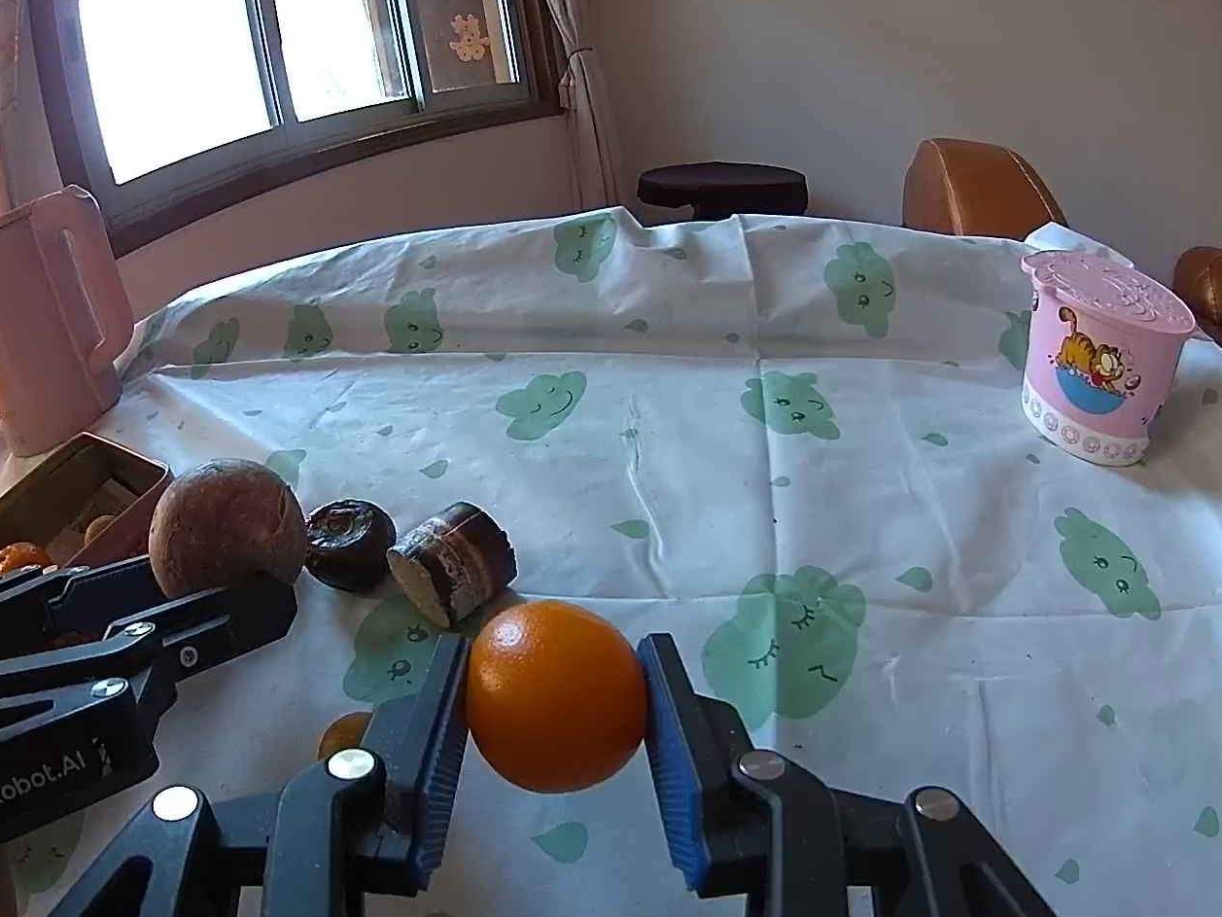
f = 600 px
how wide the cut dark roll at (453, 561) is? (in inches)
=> 1.5 inches
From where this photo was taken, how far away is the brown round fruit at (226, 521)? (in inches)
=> 5.6 inches
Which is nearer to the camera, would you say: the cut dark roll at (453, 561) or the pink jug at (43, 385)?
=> the cut dark roll
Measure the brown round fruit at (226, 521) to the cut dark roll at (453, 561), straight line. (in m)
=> 0.070 meters
